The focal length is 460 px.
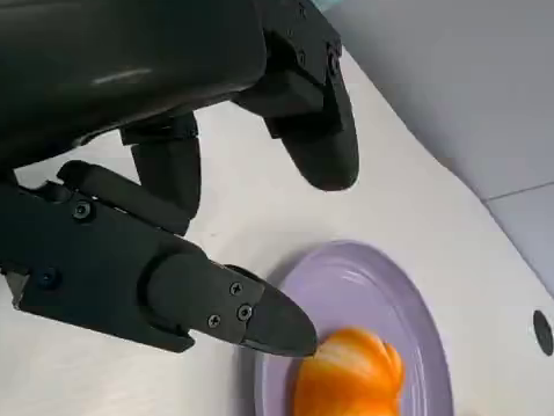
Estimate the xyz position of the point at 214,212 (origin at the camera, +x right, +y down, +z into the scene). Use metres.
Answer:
(-0.039, 0.003, 0.291)

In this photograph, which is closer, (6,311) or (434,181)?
(6,311)

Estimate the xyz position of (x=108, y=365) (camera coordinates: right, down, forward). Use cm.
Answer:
(-8.2, 7.7, 22.2)

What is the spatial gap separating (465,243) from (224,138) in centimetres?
32.7

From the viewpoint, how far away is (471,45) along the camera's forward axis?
1.455 feet

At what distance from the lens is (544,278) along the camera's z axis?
0.631 meters

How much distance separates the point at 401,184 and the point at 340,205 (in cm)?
10.7

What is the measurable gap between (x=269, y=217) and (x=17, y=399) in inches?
7.18

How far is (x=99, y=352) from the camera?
0.221 meters

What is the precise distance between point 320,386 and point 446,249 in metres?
0.267

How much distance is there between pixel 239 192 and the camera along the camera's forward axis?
309mm

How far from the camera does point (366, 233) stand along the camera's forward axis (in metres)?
0.393

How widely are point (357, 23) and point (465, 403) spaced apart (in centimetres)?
38.4

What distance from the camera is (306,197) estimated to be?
0.354 m

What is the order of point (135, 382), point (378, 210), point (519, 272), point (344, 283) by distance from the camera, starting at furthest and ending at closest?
1. point (519, 272)
2. point (378, 210)
3. point (344, 283)
4. point (135, 382)

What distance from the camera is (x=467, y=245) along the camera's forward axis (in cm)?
51.6

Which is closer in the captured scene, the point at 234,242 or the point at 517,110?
the point at 234,242

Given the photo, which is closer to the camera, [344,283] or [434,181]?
[344,283]

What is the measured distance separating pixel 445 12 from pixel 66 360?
16.77 inches

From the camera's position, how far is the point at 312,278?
1.046 feet

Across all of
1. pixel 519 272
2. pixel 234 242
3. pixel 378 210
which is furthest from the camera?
pixel 519 272

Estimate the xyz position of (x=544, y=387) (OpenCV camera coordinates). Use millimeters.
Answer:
(316, 213, 543)

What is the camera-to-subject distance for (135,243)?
0.091m
